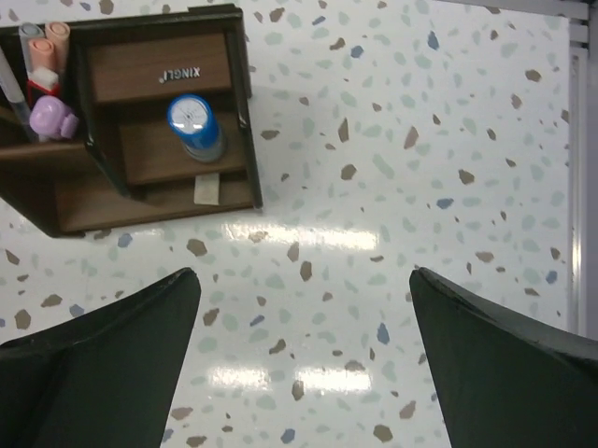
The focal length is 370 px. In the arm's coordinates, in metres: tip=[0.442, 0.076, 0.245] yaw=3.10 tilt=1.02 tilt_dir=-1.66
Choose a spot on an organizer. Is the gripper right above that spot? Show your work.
Organizer: pixel (125, 172)
Where the gripper would land: (287, 278)
Error right in the picture ≈ -0.127 m
Error up in the picture ≈ 0.080 m
Picture right, in the arm's axes = (cos(yaw), sin(yaw)) = (cos(3.10), sin(3.10)) = (-0.999, 0.042)
Picture up, in the arm's axes = (-sin(yaw), cos(yaw)) = (-0.042, -0.999)
Move = error right · picture right + error up · picture up = -0.127 · (-0.999, 0.042) + 0.080 · (-0.042, -0.999) = (0.124, -0.085) m
Target = tip + move = (0.442, 0.076) + (0.124, -0.085) = (0.566, -0.009) m
Distance to move = √(0.124² + (-0.085)²) = 0.150 m
Lined up (within 0.02 m)? 0.150 ≥ 0.02, so no
